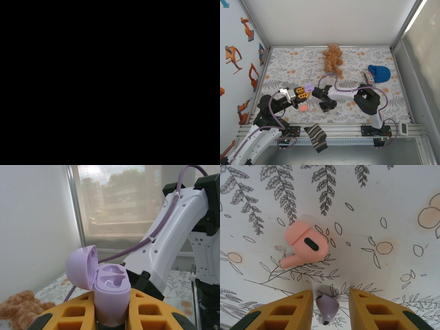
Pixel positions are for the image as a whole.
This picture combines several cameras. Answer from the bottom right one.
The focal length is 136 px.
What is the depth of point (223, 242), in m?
0.078
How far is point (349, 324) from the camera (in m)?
0.112
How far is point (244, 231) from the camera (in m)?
0.073
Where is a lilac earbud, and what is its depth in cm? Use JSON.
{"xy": [327, 306], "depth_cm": 8.4}
